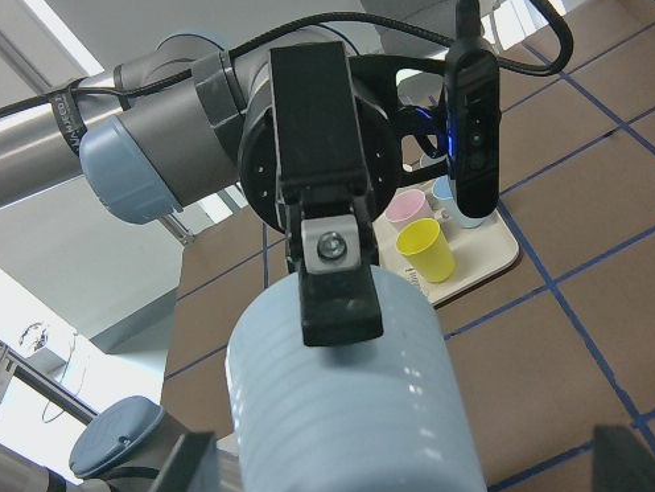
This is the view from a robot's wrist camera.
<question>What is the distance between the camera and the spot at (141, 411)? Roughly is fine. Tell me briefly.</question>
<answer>The z-distance from the camera to the spot at (141, 411) is 0.76 m.</answer>
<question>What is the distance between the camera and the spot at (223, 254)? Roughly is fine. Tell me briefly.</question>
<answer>The z-distance from the camera to the spot at (223, 254) is 1.44 m.</answer>
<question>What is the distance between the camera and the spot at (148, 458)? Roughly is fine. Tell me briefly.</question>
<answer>The z-distance from the camera to the spot at (148, 458) is 0.73 m.</answer>
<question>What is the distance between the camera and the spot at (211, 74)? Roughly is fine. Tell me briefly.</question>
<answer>The z-distance from the camera to the spot at (211, 74) is 0.39 m.</answer>
